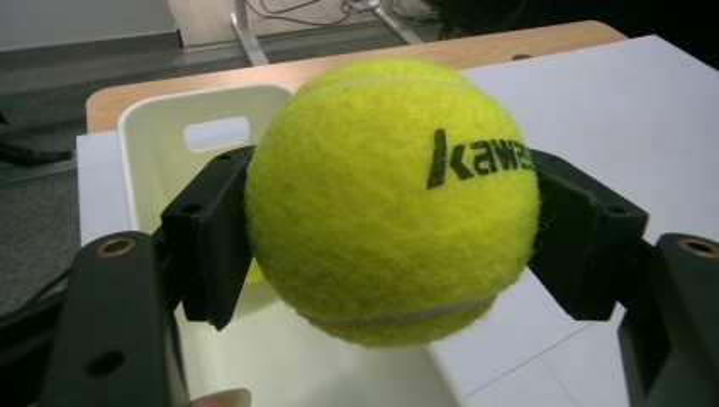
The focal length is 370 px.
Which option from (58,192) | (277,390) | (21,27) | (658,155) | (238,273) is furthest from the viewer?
(21,27)

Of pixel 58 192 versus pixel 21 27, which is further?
pixel 21 27

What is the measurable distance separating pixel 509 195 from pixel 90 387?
0.07 m

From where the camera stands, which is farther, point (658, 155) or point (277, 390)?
point (658, 155)

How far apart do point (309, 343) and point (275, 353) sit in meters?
0.02

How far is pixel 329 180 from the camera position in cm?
7.0

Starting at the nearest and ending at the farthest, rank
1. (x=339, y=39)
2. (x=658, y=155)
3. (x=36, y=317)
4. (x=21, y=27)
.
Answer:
(x=36, y=317)
(x=658, y=155)
(x=21, y=27)
(x=339, y=39)

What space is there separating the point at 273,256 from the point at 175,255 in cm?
2.0

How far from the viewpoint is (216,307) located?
0.262 ft

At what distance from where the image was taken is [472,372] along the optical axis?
22.4 centimetres

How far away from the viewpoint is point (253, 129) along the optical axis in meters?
0.25

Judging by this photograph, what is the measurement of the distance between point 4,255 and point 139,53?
1.00 m

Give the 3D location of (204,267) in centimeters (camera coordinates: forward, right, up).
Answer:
(7.6, -3.2, -1.3)

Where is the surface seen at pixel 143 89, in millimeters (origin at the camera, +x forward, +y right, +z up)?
(394, -233, 124)

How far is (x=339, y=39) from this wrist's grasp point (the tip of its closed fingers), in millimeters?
1938

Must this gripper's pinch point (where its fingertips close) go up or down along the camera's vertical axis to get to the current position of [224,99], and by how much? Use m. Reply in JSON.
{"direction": "up", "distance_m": 0.060}

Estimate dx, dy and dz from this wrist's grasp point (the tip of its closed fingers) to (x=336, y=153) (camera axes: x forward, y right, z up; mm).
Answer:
(-38, -9, 5)

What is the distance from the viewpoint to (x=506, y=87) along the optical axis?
43.8 cm

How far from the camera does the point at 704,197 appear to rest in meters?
0.36

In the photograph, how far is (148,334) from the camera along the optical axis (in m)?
0.05

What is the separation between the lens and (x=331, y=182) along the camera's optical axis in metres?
0.07

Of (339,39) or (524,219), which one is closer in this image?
(524,219)

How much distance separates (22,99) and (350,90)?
5.823 ft

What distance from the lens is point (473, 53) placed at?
0.53 metres

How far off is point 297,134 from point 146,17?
184.1 centimetres

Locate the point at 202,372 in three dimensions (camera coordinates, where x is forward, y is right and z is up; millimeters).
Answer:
(207, -89, -95)

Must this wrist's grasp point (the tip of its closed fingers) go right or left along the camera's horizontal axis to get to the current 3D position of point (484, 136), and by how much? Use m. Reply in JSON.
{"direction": "right", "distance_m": 0.020}
